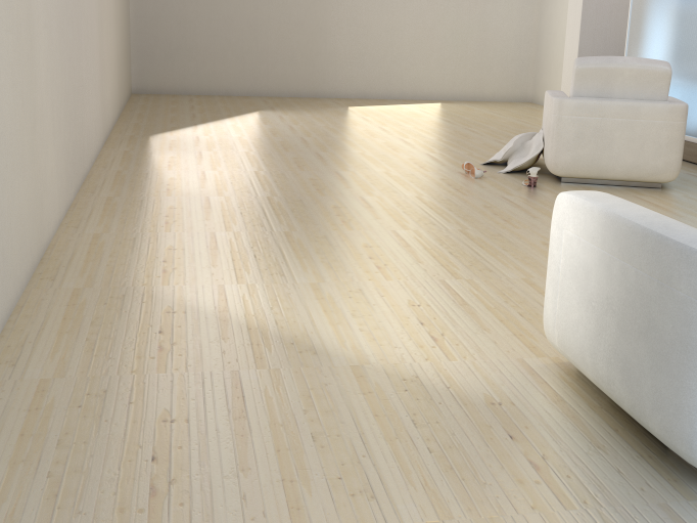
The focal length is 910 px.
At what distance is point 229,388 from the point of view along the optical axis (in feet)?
8.51

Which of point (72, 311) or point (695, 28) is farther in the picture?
point (695, 28)

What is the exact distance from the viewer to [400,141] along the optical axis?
7949 mm

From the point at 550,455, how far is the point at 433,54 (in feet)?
34.2

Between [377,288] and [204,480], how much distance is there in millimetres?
1627

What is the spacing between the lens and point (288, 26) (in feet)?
38.4

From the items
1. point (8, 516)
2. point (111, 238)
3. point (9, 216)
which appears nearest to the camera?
point (8, 516)

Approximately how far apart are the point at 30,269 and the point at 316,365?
142 cm

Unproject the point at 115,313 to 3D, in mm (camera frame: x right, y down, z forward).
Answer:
(-812, 182, 3201)

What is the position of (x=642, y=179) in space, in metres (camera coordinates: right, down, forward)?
(1.97, -0.55, 5.99)

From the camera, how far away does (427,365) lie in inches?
110

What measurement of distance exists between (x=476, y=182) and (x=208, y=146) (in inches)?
91.7

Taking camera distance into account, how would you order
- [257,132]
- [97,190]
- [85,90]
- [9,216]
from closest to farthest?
1. [9,216]
2. [97,190]
3. [85,90]
4. [257,132]

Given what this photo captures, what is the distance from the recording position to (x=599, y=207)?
7.96 feet

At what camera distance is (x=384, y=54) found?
1201cm

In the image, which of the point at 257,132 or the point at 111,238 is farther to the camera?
the point at 257,132

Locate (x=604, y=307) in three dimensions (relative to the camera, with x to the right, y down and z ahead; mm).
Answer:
(683, 123, 2398)

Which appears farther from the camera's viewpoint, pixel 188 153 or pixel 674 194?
pixel 188 153

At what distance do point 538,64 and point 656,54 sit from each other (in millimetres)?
4486

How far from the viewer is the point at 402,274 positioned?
380cm

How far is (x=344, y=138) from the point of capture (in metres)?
8.02

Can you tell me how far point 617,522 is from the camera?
1950 mm

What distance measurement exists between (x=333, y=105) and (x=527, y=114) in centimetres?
235
